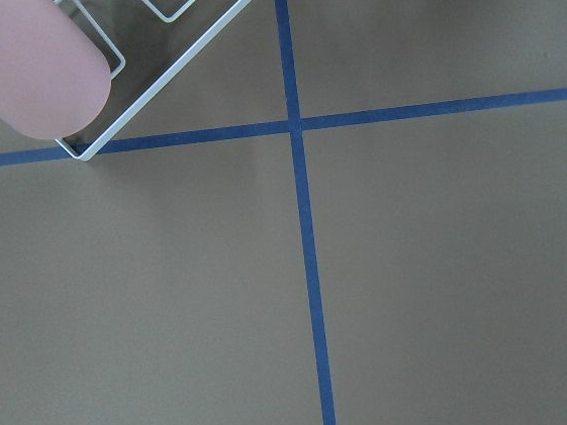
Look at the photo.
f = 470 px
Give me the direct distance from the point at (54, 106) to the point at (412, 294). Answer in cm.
~28.9 cm
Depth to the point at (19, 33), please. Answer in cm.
~25.8 cm
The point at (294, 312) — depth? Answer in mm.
~377 mm
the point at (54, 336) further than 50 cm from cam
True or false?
false
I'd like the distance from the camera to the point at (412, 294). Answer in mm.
~374 mm
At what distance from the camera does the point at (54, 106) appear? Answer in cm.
~29.5 cm
